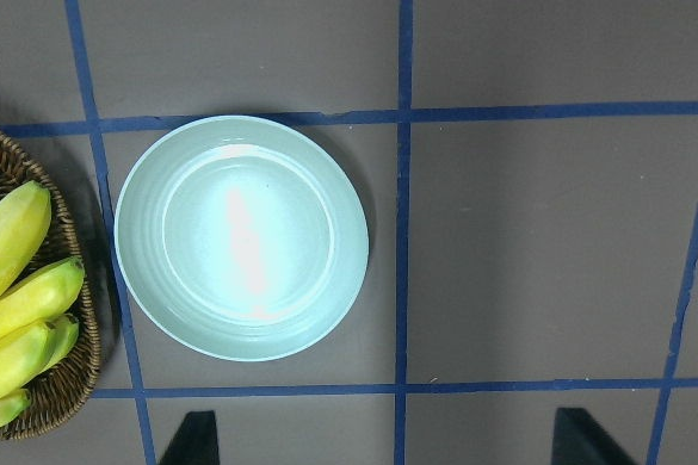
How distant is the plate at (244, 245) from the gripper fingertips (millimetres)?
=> Around 314mm
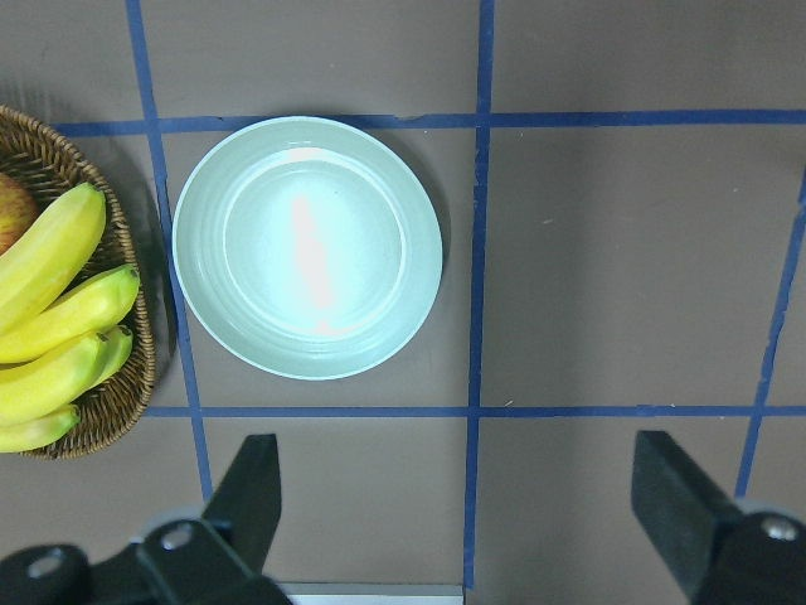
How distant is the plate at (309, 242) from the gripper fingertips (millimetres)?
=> Around 309mm
